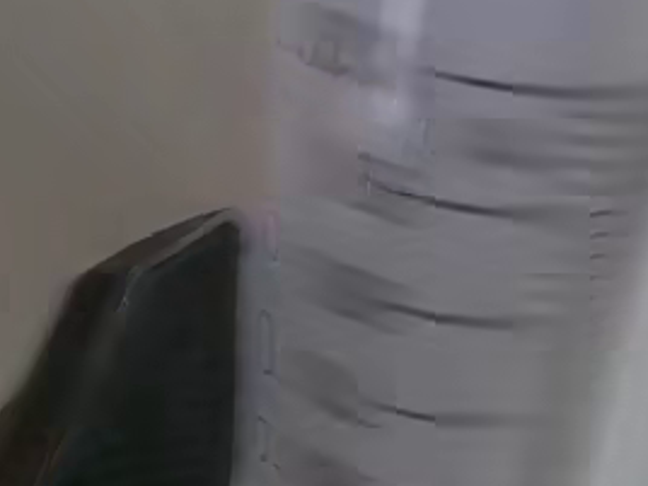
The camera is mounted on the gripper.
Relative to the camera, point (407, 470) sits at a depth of 9.2 centimeters.
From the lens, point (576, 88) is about 7.5 centimeters away.
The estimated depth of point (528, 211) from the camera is 7.9 centimeters.
